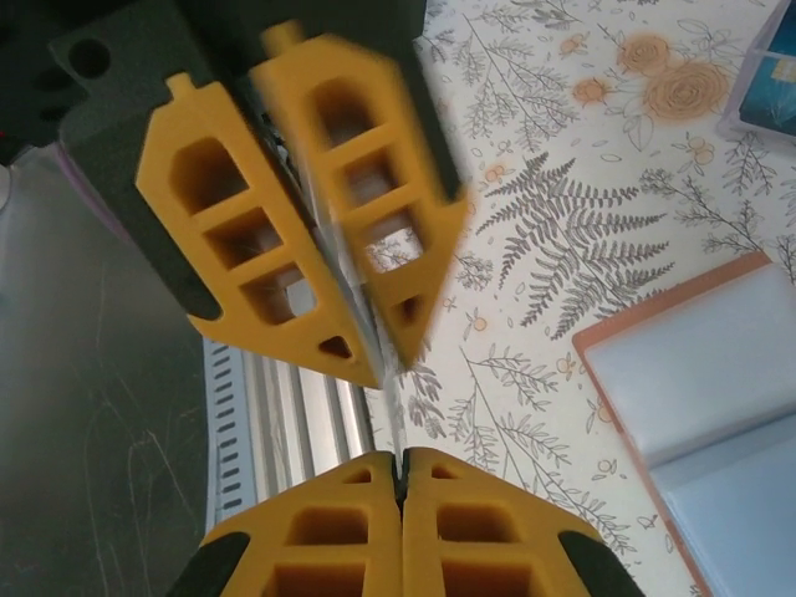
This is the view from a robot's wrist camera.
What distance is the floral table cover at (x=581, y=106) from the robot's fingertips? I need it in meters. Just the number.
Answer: 0.31
